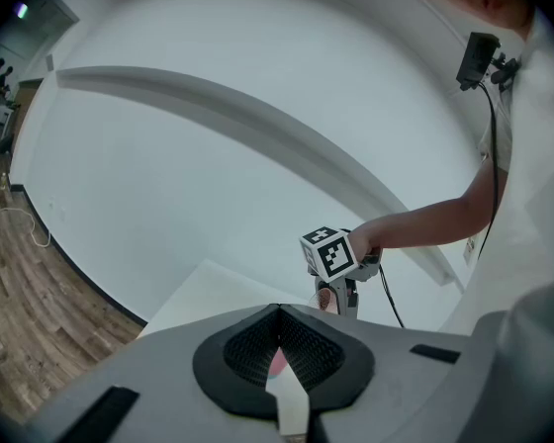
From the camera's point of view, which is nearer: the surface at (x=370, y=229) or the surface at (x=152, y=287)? The surface at (x=370, y=229).
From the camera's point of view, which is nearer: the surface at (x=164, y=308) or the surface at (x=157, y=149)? The surface at (x=164, y=308).
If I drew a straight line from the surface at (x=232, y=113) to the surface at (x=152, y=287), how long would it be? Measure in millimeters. 1083 millimeters.
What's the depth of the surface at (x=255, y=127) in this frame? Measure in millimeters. 709 millimeters.
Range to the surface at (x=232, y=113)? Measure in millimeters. 689 millimeters.
